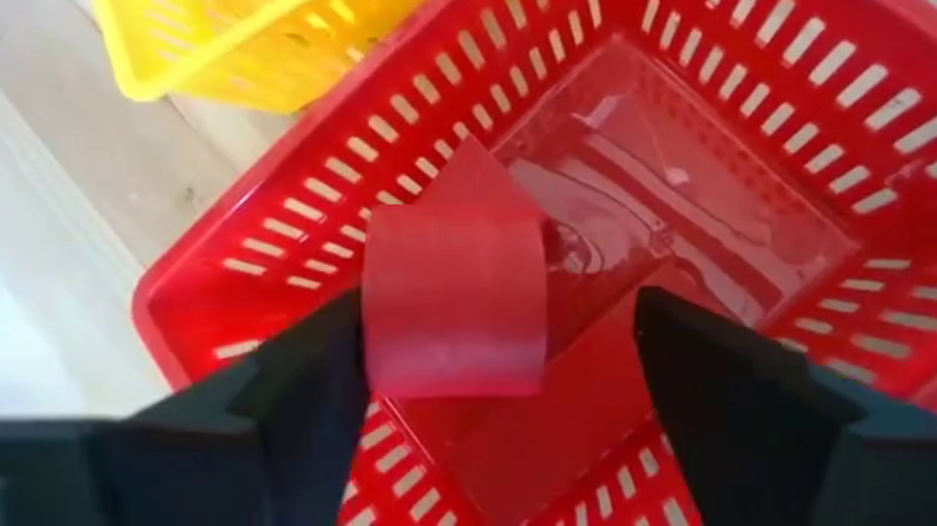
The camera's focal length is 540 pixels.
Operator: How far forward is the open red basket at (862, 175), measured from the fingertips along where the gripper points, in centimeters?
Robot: 3.0 cm
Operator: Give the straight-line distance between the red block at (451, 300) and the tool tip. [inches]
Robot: 0.7 in
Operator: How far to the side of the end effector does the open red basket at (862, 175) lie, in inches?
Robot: 3.5 in right
